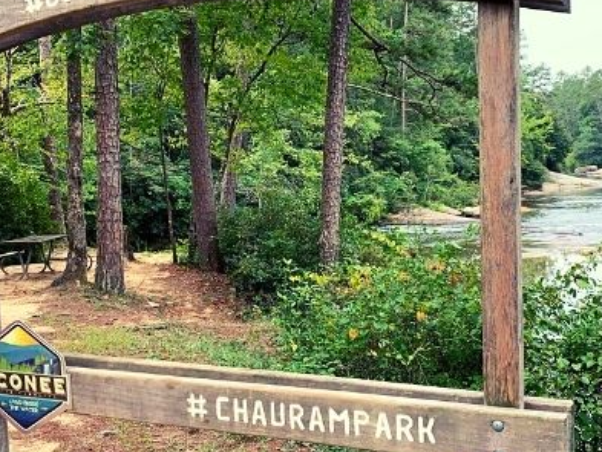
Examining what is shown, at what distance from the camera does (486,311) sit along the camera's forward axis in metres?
2.38

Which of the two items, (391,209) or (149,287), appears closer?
(149,287)

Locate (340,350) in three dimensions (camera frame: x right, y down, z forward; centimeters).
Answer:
(31, 96, 586)

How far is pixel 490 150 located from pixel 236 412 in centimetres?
130

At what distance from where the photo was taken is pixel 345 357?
5.84 m

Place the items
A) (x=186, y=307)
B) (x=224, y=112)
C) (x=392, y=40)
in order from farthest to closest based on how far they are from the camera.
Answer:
(x=224, y=112)
(x=392, y=40)
(x=186, y=307)

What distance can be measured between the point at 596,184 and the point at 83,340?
157ft

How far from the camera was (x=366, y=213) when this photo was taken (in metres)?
15.6

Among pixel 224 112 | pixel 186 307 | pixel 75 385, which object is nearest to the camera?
pixel 75 385

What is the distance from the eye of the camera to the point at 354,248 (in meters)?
10.9

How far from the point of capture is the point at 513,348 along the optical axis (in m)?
2.37

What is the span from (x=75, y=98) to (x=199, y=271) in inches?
136

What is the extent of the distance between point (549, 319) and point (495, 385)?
2901 mm

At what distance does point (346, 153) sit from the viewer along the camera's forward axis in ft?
74.2

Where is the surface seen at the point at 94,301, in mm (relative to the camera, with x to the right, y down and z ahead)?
(-2622, 952, 9735)

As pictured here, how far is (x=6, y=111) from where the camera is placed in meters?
14.6

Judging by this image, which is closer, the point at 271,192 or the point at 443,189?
the point at 271,192

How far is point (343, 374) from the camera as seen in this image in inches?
230

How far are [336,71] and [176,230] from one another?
476 inches

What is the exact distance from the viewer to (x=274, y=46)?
45.0ft

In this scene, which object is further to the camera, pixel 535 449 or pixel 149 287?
pixel 149 287

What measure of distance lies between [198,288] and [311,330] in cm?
508

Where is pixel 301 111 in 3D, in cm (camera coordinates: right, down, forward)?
(0, -242, 1584)
